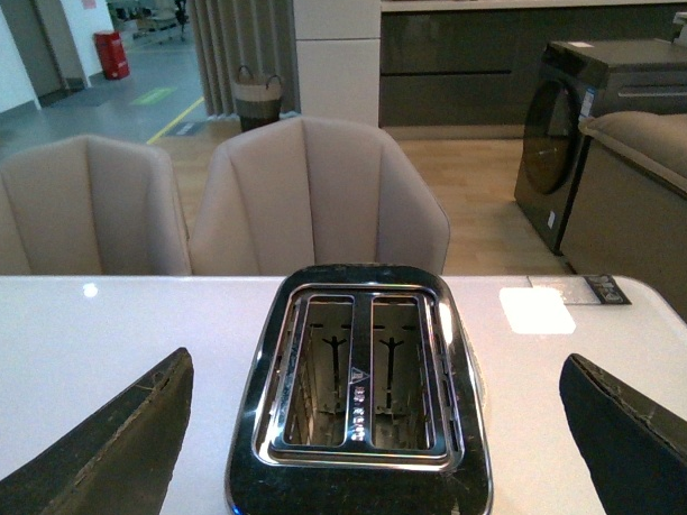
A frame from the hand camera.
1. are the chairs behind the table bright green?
no, they're beige.
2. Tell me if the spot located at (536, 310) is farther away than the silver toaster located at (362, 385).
Yes.
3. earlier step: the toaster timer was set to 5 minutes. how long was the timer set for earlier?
it was set for 5 minutes.
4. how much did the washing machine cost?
i can't tell its price from a photo.
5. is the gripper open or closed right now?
it's open.
